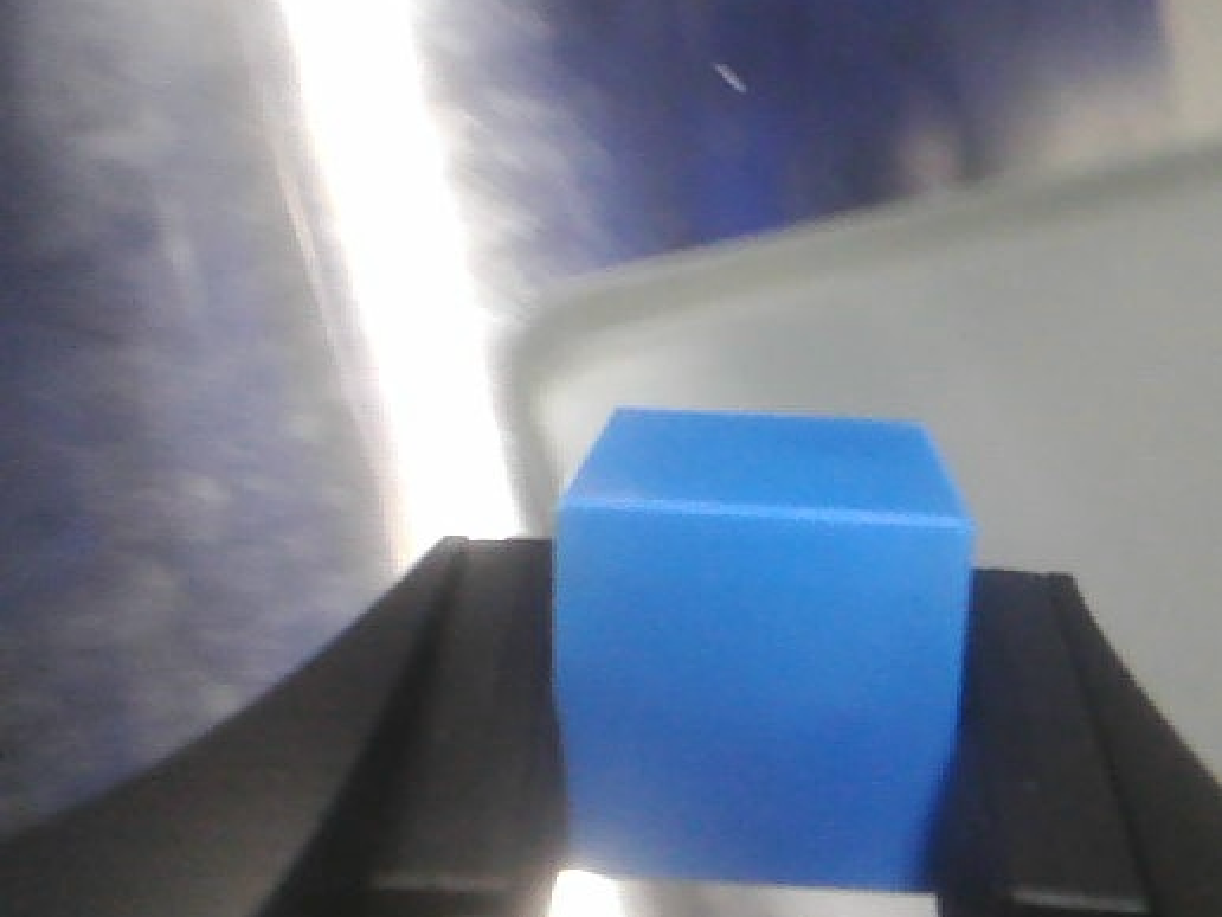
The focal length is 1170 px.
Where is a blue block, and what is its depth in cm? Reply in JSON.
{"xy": [761, 572], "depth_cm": 8.9}
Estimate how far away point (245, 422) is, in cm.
31.5
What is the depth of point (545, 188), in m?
0.372
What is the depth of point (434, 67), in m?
0.402
